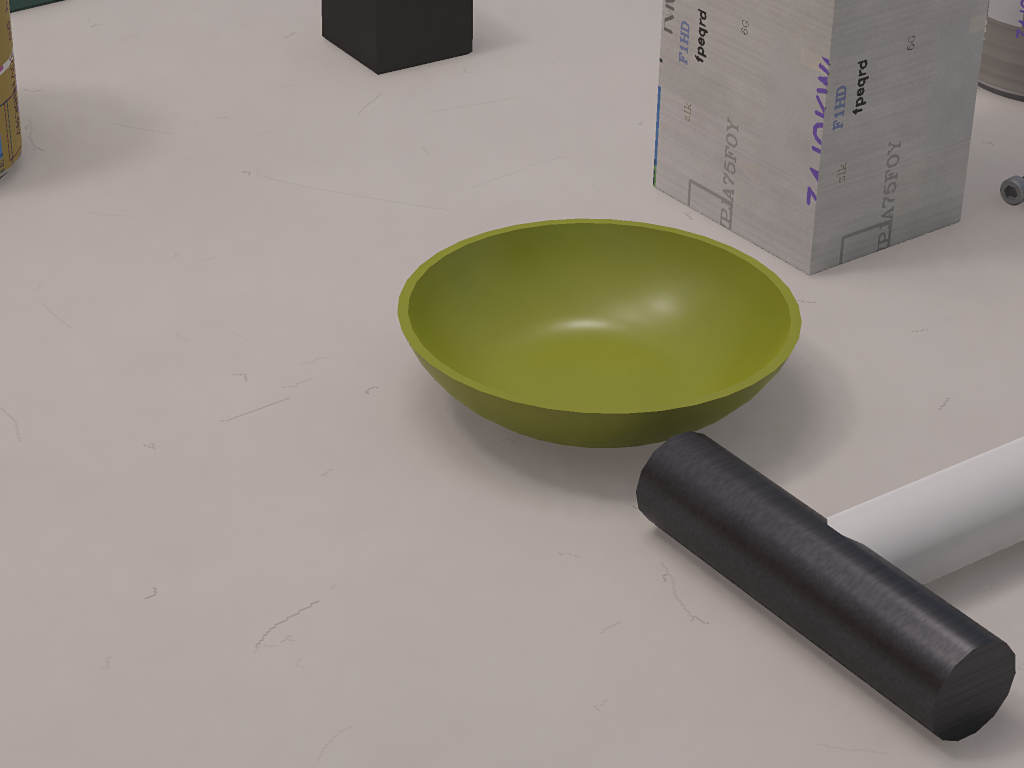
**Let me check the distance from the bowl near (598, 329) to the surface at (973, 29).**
16 cm

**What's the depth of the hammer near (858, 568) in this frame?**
57 cm

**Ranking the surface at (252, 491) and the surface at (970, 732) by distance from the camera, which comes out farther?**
the surface at (252, 491)

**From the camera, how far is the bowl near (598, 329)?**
71 cm

